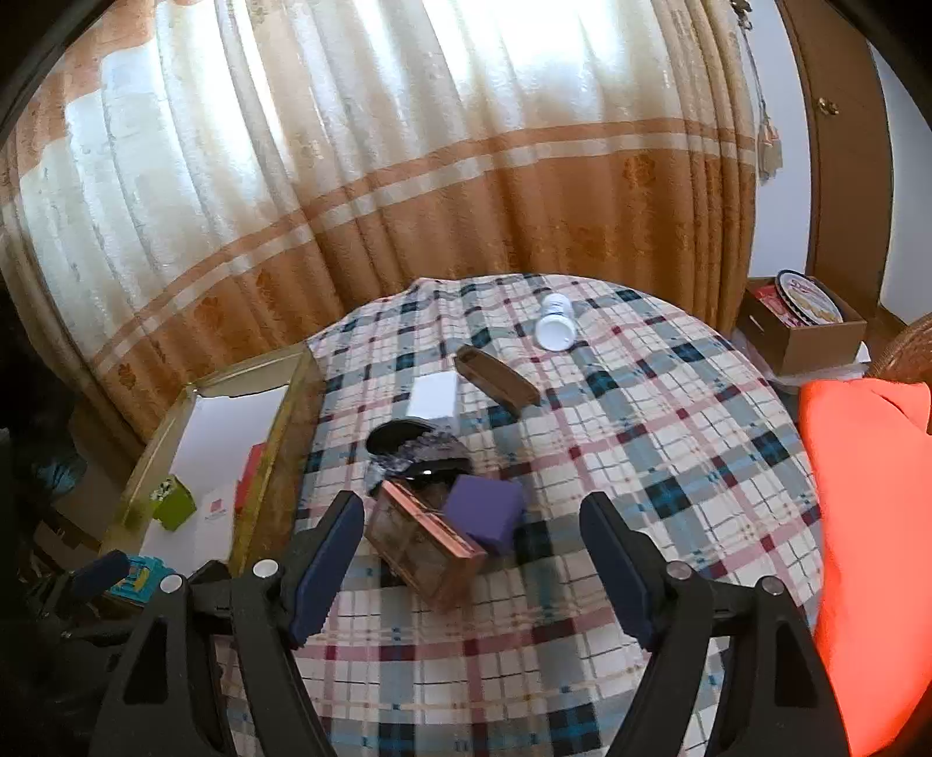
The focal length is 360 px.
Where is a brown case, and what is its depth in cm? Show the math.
Location: (497, 381)
Edges: (485, 393), (507, 365)
Size in pixels = √((507 − 485)² + (393 − 365)²) = 36 px
Actual size ≈ 2.9 cm
Distance from the camera = focal length × actual size ÷ size in pixels = 360 × 2.9 ÷ 36 = 29.0 cm
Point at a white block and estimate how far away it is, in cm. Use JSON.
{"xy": [432, 396], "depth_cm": 27.0}
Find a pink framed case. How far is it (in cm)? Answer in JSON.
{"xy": [428, 546], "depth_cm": 16.7}
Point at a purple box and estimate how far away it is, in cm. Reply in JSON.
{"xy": [486, 513], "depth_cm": 18.6}
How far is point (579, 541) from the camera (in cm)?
17.6
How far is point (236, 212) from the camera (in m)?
0.491
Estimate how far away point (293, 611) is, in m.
0.061
